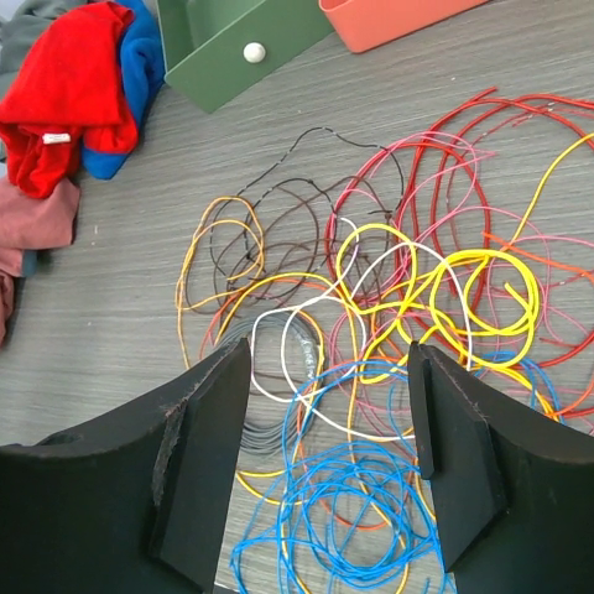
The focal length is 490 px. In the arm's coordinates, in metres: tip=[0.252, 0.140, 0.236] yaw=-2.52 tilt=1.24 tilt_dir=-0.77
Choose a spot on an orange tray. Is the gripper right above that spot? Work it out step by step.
Orange tray: pixel (365, 24)
Spot straight below the gripper: (483, 412)
Error right in the image ≈ -0.061 m
Error up in the image ≈ 0.337 m
Image right, in the arm's axes = (cos(yaw), sin(yaw)) = (cos(-2.52), sin(-2.52)) = (-0.813, -0.582)
Image up, in the arm's axes = (-sin(yaw), cos(yaw)) = (0.582, -0.813)
Move = error right × image right + error up × image up = -0.061 × (-0.813, -0.582) + 0.337 × (0.582, -0.813) = (0.246, -0.238) m
Goal = tip + move = (0.252, 0.140) + (0.246, -0.238) = (0.498, -0.098) m
Distance to move = √(0.246² + (-0.238)²) = 0.342 m
Lined up (within 0.02 m)? 0.342 ≥ 0.02, so no
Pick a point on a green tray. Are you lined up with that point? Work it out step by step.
Green tray: pixel (208, 68)
Spot straight below the gripper: (483, 412)
Error right in the image ≈ -0.229 m
Error up in the image ≈ 0.346 m
Image right, in the arm's axes = (cos(yaw), sin(yaw)) = (cos(-2.52), sin(-2.52)) = (-0.813, -0.582)
Image up, in the arm's axes = (-sin(yaw), cos(yaw)) = (0.582, -0.813)
Move = error right × image right + error up × image up = -0.229 × (-0.813, -0.582) + 0.346 × (0.582, -0.813) = (0.388, -0.148) m
Goal = tip + move = (0.252, 0.140) + (0.388, -0.148) = (0.640, -0.008) m
Distance to move = √(0.388² + (-0.148)²) = 0.415 m
Lined up (within 0.02 m)? 0.415 ≥ 0.02, so no
